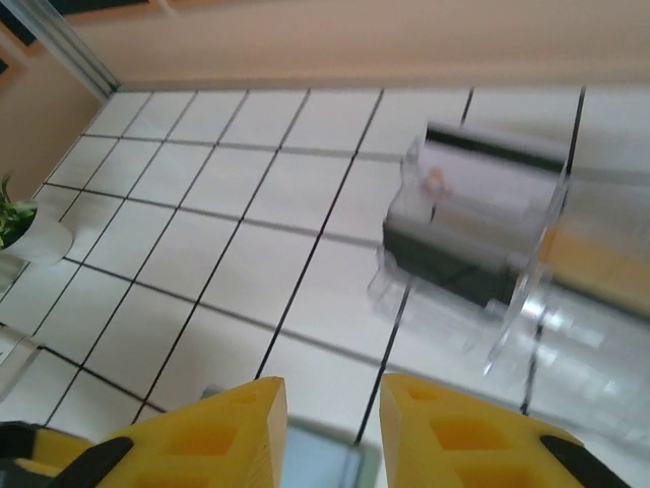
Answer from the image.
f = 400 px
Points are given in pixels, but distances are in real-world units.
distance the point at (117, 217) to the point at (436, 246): 42.7 centimeters.
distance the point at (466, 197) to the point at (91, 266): 44.0 centimeters.
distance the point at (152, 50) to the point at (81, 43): 16.0 centimeters.
